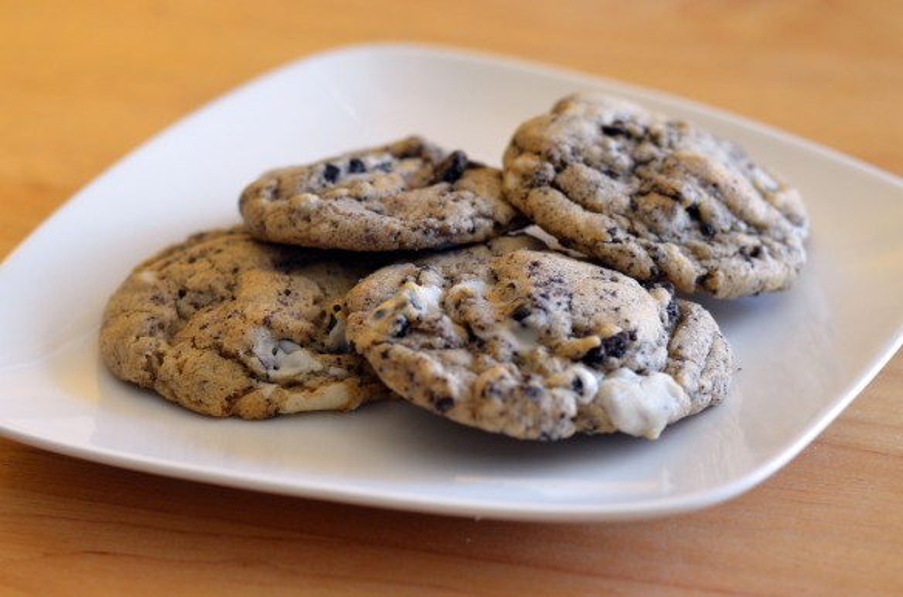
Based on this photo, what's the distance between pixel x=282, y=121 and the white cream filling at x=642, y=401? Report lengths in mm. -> about 182 mm
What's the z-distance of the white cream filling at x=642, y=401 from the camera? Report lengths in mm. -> about 351 mm
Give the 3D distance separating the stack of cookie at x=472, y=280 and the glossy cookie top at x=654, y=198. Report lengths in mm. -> about 52 mm
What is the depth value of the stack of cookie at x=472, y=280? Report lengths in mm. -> about 372 mm
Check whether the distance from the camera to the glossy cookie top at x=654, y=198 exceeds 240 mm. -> yes
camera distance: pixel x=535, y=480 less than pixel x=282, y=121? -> yes
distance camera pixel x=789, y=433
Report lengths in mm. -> about 364 mm
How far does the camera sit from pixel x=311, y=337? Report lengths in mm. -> about 377 mm
